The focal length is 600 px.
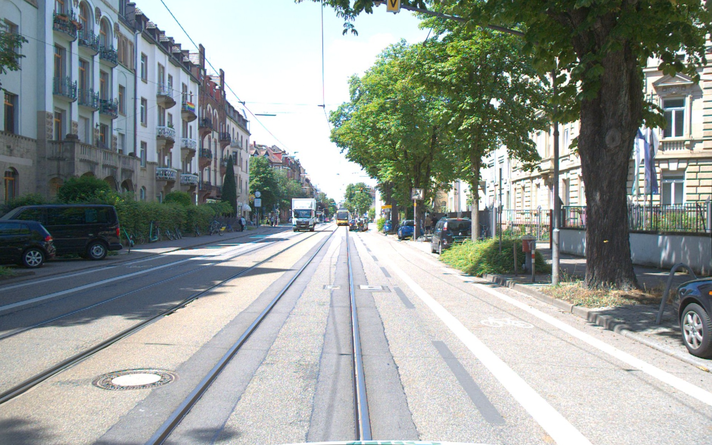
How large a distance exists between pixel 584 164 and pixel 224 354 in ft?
26.3

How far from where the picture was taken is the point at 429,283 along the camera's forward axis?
49.4 ft

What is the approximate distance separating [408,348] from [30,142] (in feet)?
103

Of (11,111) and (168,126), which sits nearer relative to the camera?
(11,111)

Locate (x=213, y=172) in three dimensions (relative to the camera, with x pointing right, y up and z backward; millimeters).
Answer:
(-19332, 5775, -78238)

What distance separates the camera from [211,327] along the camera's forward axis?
8443mm

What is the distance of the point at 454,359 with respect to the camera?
6.67 metres

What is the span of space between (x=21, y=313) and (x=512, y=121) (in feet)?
60.4

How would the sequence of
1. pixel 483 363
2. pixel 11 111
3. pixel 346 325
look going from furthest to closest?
pixel 11 111 > pixel 346 325 > pixel 483 363

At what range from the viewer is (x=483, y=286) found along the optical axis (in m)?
14.9

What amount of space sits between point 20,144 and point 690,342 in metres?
32.7

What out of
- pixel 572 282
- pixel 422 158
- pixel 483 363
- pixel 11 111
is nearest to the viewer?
pixel 483 363

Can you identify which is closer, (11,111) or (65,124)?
(11,111)

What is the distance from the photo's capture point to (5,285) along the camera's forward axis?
14.5m

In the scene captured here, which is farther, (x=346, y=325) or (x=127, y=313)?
(x=127, y=313)

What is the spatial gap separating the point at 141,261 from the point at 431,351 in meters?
17.8

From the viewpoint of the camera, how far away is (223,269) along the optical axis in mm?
18023

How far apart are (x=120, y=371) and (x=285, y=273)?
1076 cm

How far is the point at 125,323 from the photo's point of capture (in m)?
8.65

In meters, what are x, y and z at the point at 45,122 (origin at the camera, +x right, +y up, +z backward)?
(-17.32, 5.04, -32.74)

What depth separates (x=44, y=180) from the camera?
32916mm

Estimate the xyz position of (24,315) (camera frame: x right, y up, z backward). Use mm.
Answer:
(-5400, -1475, -9585)

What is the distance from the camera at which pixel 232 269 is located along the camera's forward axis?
18064mm
